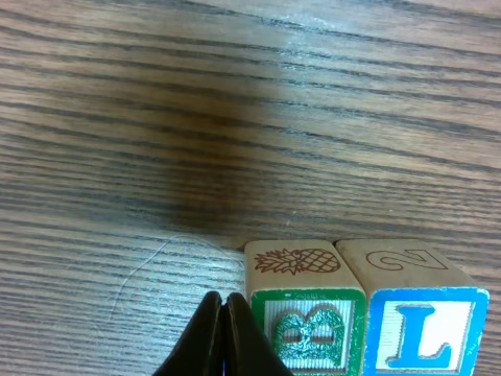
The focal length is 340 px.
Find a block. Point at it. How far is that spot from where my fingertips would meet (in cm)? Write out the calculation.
Where the fingertips would meet: pixel (221, 310), depth ~ 9.5 cm
Block: pixel (305, 294), depth ~ 8.2 cm
Forward = object depth - fingertip depth = 8.2 - 9.5 = -1.3 cm
Right of the fingertips ~ 2.0 cm
Down from the fingertips ~ -0.9 cm
Straight-line distance = sqrt(forward**2 + right**2 + down**2) = sqrt((-1.3)**2 + 2.0**2 + (-0.9)**2) = 2.5 cm
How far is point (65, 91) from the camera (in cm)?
10.2
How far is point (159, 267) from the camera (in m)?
0.117
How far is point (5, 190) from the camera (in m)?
0.110
